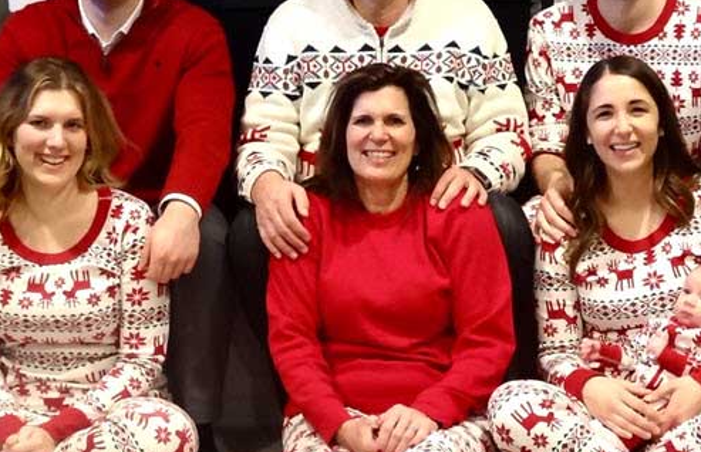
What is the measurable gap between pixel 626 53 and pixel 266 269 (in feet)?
2.82

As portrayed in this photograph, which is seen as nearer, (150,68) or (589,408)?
(589,408)

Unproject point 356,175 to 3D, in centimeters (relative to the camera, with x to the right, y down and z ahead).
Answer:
(1, -9, 220)

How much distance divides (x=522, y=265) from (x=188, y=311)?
0.62 metres

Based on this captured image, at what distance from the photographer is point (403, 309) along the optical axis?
2114mm

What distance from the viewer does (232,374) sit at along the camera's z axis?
2556mm

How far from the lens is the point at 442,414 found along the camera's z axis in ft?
6.63

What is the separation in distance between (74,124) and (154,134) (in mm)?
335

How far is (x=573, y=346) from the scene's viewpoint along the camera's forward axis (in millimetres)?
2199

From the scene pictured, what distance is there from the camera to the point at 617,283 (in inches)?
85.4

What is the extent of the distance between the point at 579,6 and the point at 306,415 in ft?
3.53

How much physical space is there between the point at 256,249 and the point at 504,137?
1.76ft

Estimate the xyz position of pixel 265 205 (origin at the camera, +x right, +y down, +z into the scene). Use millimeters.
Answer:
(-153, -37, 2208)

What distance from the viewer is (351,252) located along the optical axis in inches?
84.8

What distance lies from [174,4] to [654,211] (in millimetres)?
1056

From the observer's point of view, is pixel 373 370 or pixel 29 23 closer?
pixel 373 370

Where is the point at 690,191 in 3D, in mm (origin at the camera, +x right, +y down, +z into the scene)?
(612, -63, 2209)

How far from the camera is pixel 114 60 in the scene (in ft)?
8.07

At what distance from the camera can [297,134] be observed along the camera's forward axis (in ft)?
8.07

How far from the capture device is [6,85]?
85.0 inches
